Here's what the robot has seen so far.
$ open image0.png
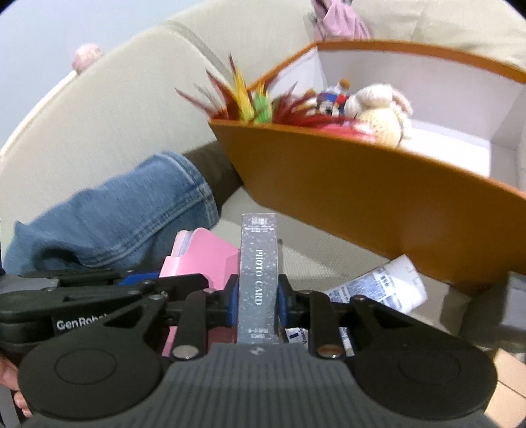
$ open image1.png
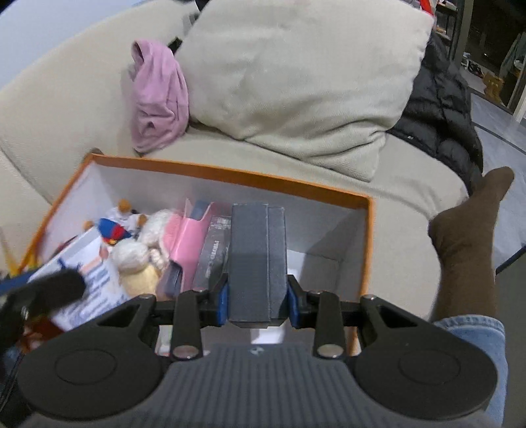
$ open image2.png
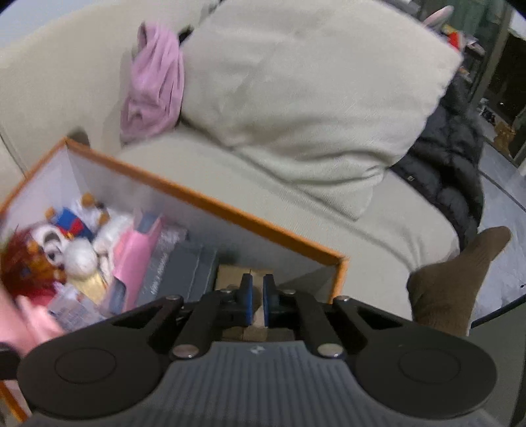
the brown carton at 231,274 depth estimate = 19 cm
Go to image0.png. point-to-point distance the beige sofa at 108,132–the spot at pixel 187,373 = 37 cm
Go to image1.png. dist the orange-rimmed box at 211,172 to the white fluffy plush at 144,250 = 9 cm
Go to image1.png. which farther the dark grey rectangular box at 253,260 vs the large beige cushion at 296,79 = the large beige cushion
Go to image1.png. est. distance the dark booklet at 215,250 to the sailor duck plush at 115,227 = 13 cm
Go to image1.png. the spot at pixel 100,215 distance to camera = 26 cm
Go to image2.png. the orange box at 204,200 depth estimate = 16 cm
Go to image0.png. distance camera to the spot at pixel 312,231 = 24 cm
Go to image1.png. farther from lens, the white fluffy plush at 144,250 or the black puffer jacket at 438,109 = the black puffer jacket
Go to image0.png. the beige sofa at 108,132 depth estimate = 30 cm
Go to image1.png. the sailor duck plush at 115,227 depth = 25 cm
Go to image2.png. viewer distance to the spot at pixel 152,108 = 34 cm
